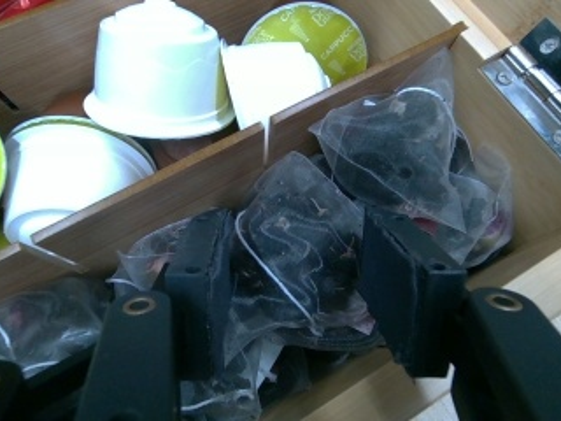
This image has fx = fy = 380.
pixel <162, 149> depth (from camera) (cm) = 13.6
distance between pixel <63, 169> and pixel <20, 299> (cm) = 3.9
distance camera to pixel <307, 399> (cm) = 9.6
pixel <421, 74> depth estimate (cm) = 11.7
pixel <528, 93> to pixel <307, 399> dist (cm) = 10.8
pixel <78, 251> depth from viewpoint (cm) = 10.4
